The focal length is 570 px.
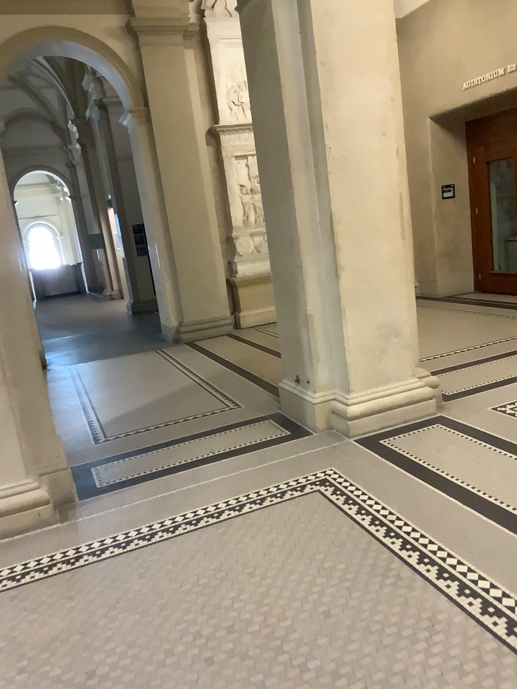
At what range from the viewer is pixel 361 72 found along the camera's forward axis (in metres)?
3.61

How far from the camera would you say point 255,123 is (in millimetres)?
3939

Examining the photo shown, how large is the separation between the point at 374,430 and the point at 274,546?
1.43 m

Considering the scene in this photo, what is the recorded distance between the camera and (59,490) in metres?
3.35

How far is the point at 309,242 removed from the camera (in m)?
3.79

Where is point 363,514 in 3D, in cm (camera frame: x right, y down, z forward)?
(53, 88, 286)

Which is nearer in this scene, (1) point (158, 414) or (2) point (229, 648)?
(2) point (229, 648)

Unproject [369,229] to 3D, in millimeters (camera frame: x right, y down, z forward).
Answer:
(738, -716, 3793)

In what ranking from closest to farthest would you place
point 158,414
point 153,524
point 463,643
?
point 463,643
point 153,524
point 158,414

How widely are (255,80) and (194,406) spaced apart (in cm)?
260

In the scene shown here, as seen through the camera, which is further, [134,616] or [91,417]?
[91,417]

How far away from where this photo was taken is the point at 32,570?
272 centimetres

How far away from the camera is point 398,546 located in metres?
2.55

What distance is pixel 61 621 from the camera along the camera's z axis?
234 centimetres

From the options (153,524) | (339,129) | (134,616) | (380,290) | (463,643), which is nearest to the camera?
(463,643)

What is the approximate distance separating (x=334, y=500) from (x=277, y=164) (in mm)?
2241

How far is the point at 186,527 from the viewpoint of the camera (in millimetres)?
2945

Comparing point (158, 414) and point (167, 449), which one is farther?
point (158, 414)

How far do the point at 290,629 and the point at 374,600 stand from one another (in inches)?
13.7

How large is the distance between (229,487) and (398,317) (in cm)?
165

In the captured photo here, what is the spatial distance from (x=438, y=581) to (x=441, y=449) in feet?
4.27

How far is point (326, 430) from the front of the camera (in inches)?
157

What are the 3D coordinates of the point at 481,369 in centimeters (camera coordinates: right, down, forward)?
(190, 27, 484)
